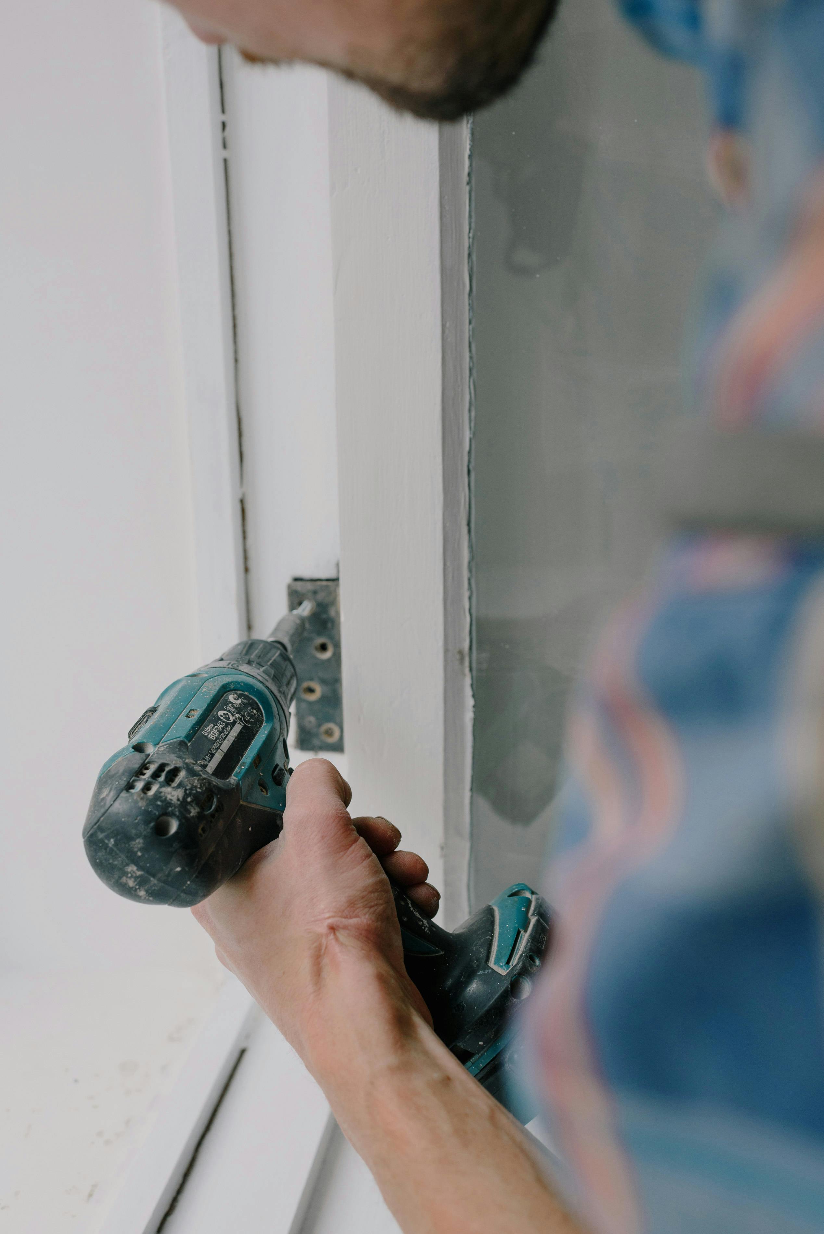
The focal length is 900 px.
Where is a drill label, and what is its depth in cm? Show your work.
Position in the image: (226, 733)
Opposite edges: (205, 770), (248, 695)
Apparent size = √((248 − 205)² + (770 − 695)²) = 86 px
Real size ≈ 3.8 cm
Distance = focal length × real size ÷ apparent size = 900 × 3.8 ÷ 86 = 39.8 cm
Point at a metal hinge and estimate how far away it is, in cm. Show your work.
Position in the image: (318, 666)
Opposite edges: (317, 579), (320, 749)
Apparent size = √((320 − 317)² + (749 − 579)²) = 170 px
Real size ≈ 9.6 cm
Distance = focal length × real size ÷ apparent size = 900 × 9.6 ÷ 170 = 50.8 cm
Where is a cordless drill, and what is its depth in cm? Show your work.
Position in the image: (238, 811)
Opposite edges: (134, 726), (530, 1111)
Apparent size = √((530 − 134)² + (1111 − 726)²) = 552 px
Real size ≈ 23.2 cm
Distance = focal length × real size ÷ apparent size = 900 × 23.2 ÷ 552 = 37.8 cm
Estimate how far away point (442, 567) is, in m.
0.459
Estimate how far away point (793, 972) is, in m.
0.151
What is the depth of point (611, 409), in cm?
46.8
